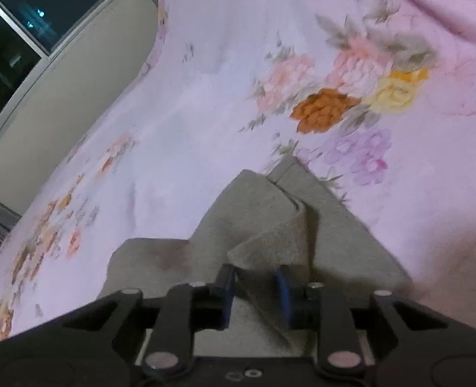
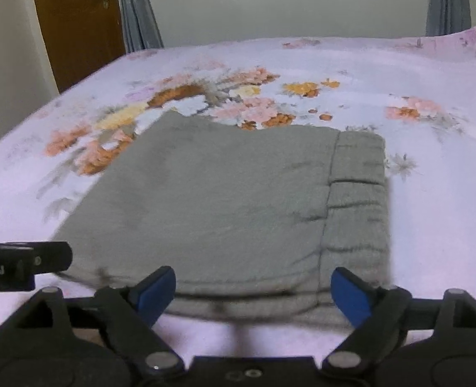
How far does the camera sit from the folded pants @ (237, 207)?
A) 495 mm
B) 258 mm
B

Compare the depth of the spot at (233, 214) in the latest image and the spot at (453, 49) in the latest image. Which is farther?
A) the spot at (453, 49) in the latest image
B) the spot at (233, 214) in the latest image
A

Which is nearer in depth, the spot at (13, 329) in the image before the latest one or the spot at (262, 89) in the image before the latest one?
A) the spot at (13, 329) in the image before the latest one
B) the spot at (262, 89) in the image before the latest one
B

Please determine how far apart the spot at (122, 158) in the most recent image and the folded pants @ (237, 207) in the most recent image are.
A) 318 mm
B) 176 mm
B

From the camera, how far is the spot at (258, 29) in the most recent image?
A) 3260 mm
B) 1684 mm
B

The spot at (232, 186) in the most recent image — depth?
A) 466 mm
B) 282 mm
B

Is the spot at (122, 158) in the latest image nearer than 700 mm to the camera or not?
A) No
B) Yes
B

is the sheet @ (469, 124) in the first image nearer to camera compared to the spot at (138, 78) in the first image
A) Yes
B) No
A

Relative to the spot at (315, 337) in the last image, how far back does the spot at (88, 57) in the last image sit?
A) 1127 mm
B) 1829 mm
B

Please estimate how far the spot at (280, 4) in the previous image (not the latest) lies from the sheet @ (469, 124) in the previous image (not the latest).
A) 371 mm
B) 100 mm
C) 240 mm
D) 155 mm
C

